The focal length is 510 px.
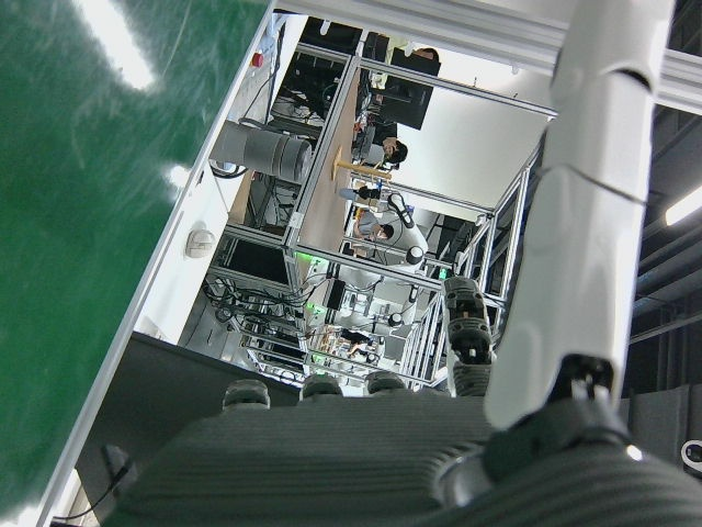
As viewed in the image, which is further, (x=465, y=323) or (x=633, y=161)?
(x=465, y=323)

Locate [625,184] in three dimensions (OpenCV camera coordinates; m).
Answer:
(0.043, -0.013, 0.079)

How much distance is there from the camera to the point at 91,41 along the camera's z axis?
174 millimetres

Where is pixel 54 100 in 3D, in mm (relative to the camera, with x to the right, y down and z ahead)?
(-96, -54, 164)

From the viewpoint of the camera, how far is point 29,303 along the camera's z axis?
0.178 meters

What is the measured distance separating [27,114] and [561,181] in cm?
15.4

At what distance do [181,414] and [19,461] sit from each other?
0.307 metres

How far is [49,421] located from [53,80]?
5.22 inches

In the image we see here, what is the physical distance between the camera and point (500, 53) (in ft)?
1.955

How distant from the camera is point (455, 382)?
19.3 centimetres

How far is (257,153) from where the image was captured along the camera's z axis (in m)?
0.856

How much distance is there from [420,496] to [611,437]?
0.032 m

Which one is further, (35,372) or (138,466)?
(138,466)

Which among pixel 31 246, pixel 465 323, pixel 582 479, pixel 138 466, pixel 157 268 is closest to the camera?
pixel 582 479

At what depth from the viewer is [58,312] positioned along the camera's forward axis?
0.195 metres

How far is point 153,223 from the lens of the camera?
0.253 metres

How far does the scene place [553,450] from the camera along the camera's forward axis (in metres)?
0.077

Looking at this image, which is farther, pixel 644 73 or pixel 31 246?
pixel 31 246

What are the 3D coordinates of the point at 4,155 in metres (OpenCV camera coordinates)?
(-0.103, -0.033, 0.150)

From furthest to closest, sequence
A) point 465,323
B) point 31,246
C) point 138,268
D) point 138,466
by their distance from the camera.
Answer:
point 138,466 > point 138,268 > point 465,323 > point 31,246

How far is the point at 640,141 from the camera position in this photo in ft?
0.268

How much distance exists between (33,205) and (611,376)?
0.175 meters

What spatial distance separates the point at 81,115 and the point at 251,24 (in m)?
0.177
